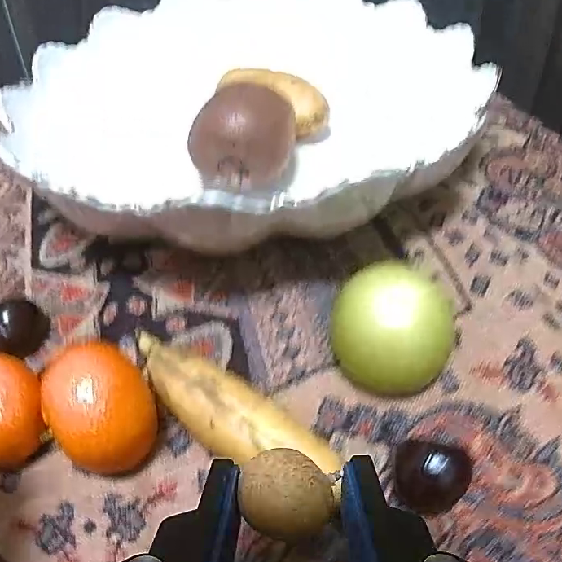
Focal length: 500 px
Q: Seen in the photo, is the smooth green apple positioned left or right of the small dark plum?
A: right
Q: From the camera's view, to reach the small tan round fruit at x=287, y=494, which way must the smooth green apple travel horizontally?
A: left
Q: Does the smooth green apple come in wider than 3 centimetres?
A: yes
Q: Compared with the small dark plum, is the banana on the right or the left in the picture?
A: right
Q: Please say whether the white bowl at x=119, y=170 appears left or right of the small tan round fruit at x=287, y=494 in the photo.
A: left
Q: the spot where the brown kiwi at x=240, y=135 is: what camera-relative move (left/right, up/down, forward/back) gets the smooth green apple at x=392, y=325 there? Give it in cm.
A: 5.9 to the left, 9.2 up, 5.3 forward
Q: The small tan round fruit at x=287, y=494 is the goal: which vertical direction on screen gets the smooth green apple there?
A: down
